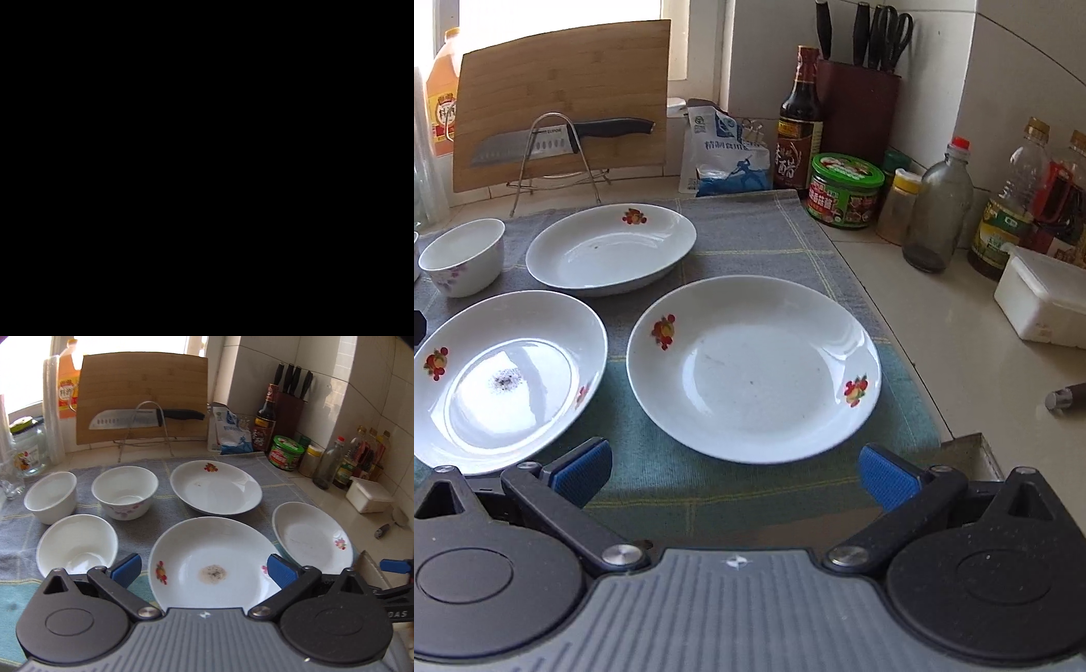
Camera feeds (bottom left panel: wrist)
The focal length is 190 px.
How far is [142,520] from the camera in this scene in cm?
31.0

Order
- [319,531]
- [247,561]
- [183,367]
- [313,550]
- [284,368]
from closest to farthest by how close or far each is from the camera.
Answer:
[247,561] → [313,550] → [319,531] → [183,367] → [284,368]

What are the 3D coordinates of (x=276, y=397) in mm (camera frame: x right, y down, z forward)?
(237, -368, 526)

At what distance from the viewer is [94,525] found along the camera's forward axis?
22.9 centimetres

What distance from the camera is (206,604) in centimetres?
21.8

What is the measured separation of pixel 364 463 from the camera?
0.513 m

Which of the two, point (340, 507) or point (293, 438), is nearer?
point (340, 507)

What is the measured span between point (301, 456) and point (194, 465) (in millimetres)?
379

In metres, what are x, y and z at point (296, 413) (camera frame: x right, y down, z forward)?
(0.314, -0.328, 0.549)

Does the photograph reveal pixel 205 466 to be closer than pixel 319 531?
No

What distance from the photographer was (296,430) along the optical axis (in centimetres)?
61.9

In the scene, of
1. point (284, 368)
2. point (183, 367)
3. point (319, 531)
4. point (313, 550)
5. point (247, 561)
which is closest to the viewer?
point (247, 561)

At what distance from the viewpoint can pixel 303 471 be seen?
56.2 centimetres

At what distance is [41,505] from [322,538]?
1.816ft

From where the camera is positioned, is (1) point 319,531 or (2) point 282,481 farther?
(2) point 282,481

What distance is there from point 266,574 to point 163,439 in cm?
49.1

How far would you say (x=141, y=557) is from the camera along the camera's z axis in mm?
257

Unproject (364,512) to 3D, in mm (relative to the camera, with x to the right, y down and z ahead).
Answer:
(506, 10, 458)

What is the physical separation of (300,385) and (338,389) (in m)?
0.158

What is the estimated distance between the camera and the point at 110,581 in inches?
3.03

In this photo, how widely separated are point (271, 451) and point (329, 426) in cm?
22.1

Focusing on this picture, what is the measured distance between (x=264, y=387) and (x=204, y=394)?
0.260 meters

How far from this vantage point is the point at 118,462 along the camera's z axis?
1.448 feet
